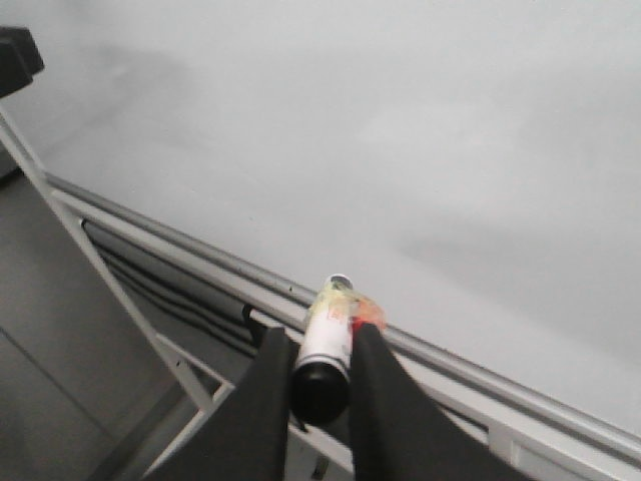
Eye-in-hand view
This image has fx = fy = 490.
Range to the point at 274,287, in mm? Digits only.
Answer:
465
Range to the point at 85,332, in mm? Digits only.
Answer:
1094
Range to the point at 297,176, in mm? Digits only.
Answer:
326
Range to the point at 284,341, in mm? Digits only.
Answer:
103
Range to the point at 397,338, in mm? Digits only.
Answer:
380
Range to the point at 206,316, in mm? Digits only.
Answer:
667
